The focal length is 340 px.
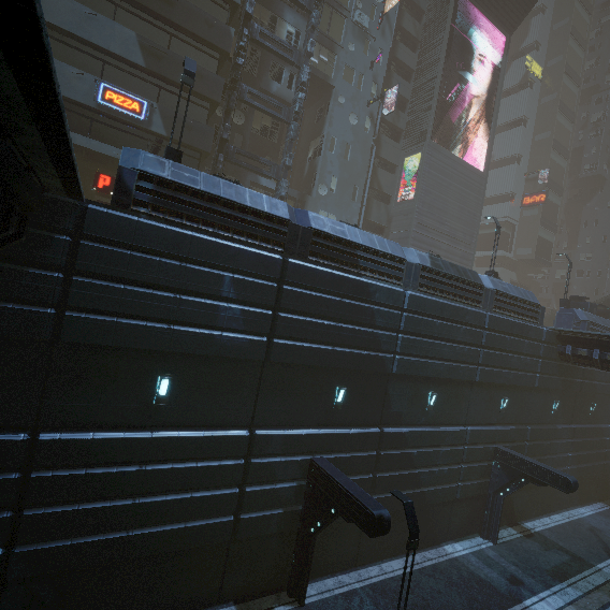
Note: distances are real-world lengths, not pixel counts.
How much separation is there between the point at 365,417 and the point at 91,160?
1920 cm

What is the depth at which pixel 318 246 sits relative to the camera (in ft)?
43.0

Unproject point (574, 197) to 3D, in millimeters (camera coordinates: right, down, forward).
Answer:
(49340, -19864, 63692)

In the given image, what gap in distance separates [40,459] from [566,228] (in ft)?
270

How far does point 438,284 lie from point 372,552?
12328 mm

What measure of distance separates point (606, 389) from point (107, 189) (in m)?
36.8

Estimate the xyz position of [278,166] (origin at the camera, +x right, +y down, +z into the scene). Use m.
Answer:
(-1.79, -9.30, 22.92)

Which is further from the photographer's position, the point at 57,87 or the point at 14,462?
the point at 14,462

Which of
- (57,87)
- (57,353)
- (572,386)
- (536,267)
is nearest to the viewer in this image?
(57,87)

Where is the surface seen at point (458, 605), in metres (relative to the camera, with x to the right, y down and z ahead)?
(6.00, 11.79, 13.86)

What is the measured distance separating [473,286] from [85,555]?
1885cm

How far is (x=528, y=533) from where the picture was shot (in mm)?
20455

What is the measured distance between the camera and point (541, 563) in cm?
1776

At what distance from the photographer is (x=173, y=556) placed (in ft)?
35.3

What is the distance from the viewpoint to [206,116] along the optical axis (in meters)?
19.6

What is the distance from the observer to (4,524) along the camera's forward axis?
8.37 meters

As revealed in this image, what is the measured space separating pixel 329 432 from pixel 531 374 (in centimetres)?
1443

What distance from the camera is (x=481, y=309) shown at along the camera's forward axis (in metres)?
18.3

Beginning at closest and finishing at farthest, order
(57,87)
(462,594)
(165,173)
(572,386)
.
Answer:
1. (57,87)
2. (165,173)
3. (462,594)
4. (572,386)

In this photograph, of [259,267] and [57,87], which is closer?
[57,87]

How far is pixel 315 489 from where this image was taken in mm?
12334

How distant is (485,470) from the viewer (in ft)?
61.9
